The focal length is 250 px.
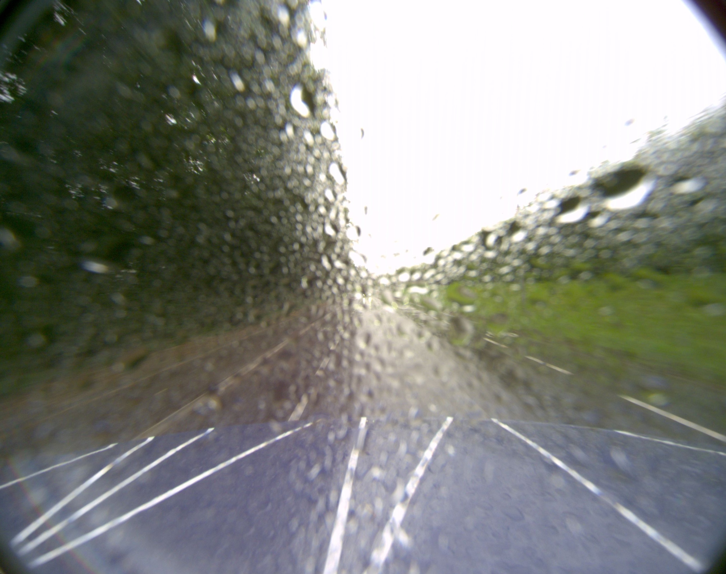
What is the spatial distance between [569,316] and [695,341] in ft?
9.90

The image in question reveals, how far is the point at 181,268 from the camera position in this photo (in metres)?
6.07

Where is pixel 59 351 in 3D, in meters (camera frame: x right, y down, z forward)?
(-4.98, 1.01, 4.16)

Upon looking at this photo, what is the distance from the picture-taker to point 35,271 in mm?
3764

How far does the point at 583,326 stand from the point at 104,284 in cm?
1067

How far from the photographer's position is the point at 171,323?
21.5 ft

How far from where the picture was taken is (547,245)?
11310mm

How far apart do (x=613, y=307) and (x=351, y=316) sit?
11.6m

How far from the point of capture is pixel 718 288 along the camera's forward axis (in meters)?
5.54

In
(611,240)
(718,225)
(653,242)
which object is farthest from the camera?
(611,240)

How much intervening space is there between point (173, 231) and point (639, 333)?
10.4 meters

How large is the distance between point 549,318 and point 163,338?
1075 centimetres

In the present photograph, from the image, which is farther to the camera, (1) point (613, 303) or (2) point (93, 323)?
(1) point (613, 303)

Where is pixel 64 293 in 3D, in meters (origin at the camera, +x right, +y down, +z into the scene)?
(-4.90, 0.05, 4.16)

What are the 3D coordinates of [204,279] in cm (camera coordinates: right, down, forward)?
(-468, -30, 745)

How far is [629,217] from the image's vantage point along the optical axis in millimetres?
7654

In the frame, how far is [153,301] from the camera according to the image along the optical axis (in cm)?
611

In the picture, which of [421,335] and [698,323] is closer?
[698,323]

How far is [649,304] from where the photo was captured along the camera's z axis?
19.6 ft

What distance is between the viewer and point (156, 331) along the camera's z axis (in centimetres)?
592

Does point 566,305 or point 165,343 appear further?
point 566,305

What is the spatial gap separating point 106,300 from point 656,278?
43.8ft

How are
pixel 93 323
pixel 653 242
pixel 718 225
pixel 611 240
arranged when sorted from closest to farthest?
pixel 93 323 < pixel 718 225 < pixel 653 242 < pixel 611 240
